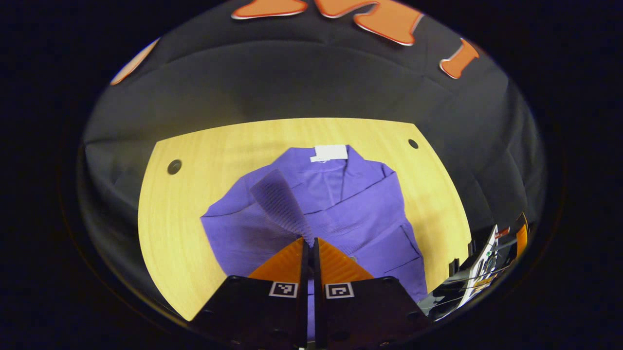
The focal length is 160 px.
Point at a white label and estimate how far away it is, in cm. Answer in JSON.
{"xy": [329, 152], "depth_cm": 41.8}
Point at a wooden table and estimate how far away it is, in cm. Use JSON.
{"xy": [194, 160], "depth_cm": 35.7}
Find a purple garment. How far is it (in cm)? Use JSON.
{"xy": [341, 209], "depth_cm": 33.8}
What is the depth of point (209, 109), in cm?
32.5
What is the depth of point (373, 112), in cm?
48.5
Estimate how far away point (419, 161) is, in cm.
47.2
